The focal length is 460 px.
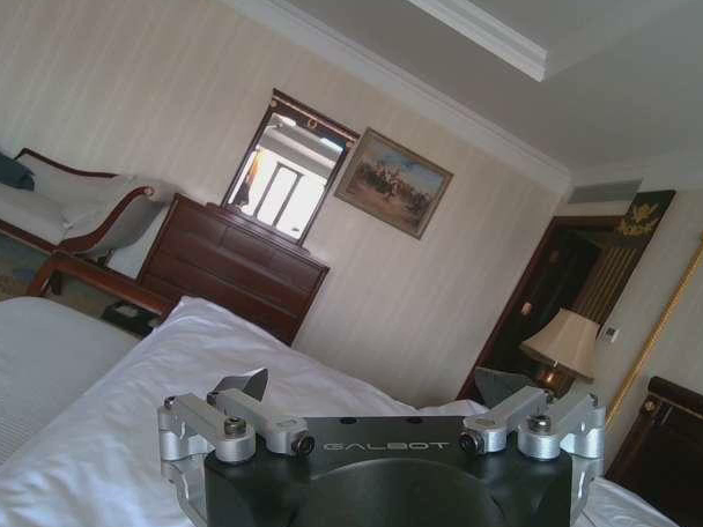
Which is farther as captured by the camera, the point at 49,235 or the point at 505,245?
the point at 505,245

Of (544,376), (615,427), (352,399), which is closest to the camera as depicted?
(352,399)

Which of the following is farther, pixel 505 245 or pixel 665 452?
pixel 505 245

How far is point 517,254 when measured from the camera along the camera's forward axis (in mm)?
3712

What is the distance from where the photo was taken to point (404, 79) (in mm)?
3436

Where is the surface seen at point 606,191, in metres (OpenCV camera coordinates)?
(1.793, -0.508, 3.211)

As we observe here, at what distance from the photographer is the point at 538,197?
368.5 centimetres

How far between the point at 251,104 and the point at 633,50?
7.784 feet

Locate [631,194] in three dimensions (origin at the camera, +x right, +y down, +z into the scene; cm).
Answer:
(180.4, -44.3, 293.5)

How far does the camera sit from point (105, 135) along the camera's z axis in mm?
3217

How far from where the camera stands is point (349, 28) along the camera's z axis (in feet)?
10.399

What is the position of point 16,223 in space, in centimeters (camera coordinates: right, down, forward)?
(-193.5, -23.1, 259.9)

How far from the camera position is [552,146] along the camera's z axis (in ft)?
11.273

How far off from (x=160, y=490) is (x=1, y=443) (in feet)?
1.336

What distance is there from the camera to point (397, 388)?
369.0cm

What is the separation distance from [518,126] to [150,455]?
335.6cm

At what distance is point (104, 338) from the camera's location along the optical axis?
1.412 metres

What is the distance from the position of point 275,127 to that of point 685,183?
2.603 metres

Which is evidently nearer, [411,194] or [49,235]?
[49,235]

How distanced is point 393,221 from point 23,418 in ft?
9.515

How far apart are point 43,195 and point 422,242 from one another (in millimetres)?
2718

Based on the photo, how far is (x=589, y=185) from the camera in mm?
3433

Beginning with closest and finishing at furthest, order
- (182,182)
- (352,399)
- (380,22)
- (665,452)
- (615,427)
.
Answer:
(352,399) → (665,452) → (615,427) → (380,22) → (182,182)
